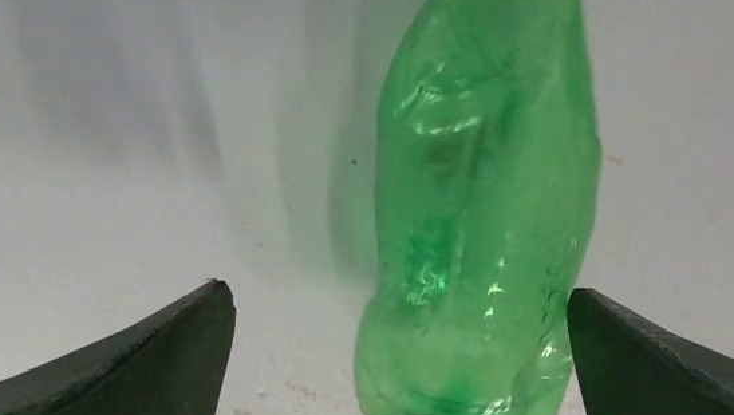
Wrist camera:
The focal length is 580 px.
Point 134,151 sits 6.6 inches from the camera.
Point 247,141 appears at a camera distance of 6.8 inches.
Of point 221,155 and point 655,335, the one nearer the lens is point 655,335.
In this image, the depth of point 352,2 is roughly 6.6 inches.
